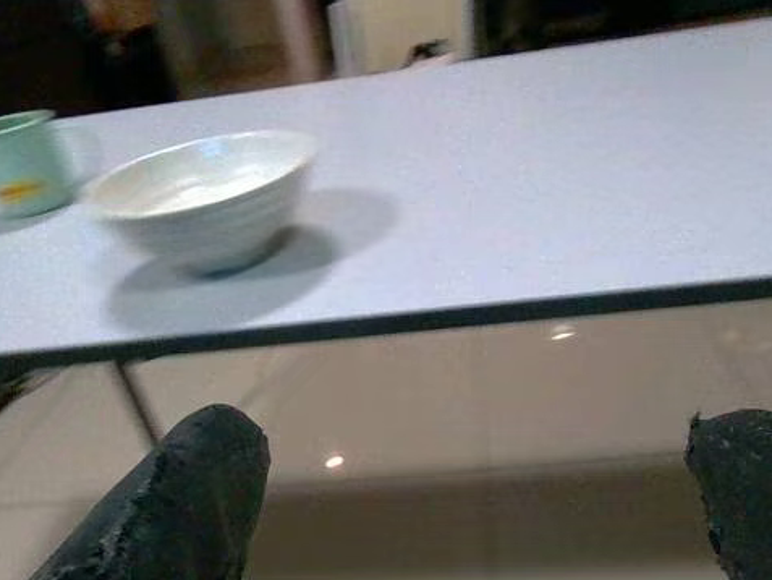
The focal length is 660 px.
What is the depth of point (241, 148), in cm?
48.9
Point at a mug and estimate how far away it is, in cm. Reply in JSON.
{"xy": [23, 166], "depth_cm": 58.1}
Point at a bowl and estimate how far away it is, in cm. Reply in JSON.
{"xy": [199, 206], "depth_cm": 39.1}
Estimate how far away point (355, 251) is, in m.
0.437
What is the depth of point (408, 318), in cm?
36.4
